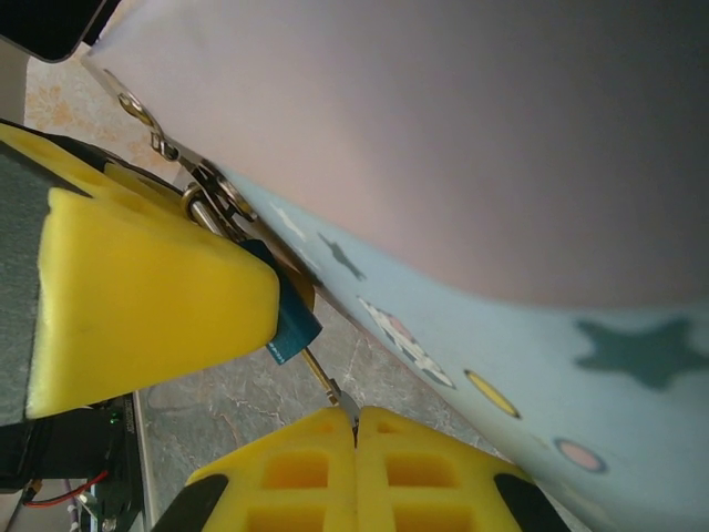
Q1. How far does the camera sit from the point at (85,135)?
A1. It's roughly 0.571 metres from the lens.

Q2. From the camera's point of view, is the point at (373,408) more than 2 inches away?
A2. Yes.

